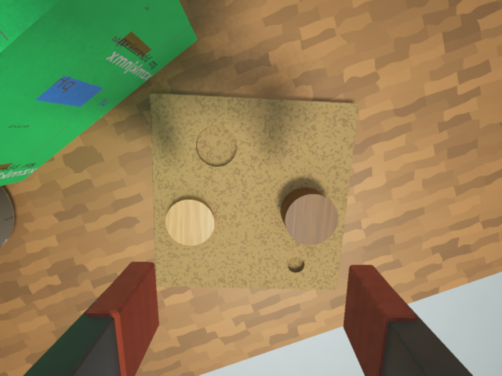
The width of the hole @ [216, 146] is 3 centimetres.
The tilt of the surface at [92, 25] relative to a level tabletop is 90°.
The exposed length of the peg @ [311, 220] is 3 centimetres.
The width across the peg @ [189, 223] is 4 centimetres.
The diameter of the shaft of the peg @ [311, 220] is 4 centimetres.
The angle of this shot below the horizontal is 78°.
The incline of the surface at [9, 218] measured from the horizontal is 89°.
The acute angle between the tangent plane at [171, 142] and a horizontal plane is 0°.
